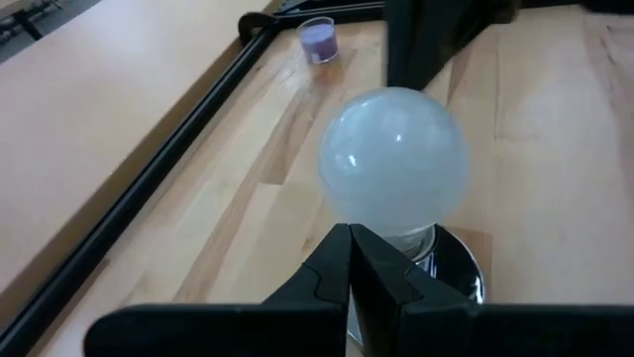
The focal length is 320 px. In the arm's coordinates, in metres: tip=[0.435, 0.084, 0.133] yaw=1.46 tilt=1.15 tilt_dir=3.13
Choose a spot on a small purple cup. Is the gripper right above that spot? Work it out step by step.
Small purple cup: at (317, 40)
Where the gripper would land: (381, 356)
Error right in the picture ≈ -0.030 m
Error up in the picture ≈ 0.372 m
Picture right, in the arm's axes = (cos(yaw), sin(yaw)) = (cos(1.46), sin(1.46)) = (0.111, 0.994)
Picture up, in the arm's axes = (-sin(yaw), cos(yaw)) = (-0.994, 0.111)
Move = error right × picture right + error up × picture up = -0.030 × (0.111, 0.994) + 0.372 × (-0.994, 0.111) = (-0.373, 0.011) m
New position = tip + move = (0.435, 0.084) + (-0.373, 0.011) = (0.062, 0.095) m
Length of the move = √((-0.373)² + 0.011²) = 0.373 m
Lined up (within 0.02 m)? 0.373 ≥ 0.02, so no
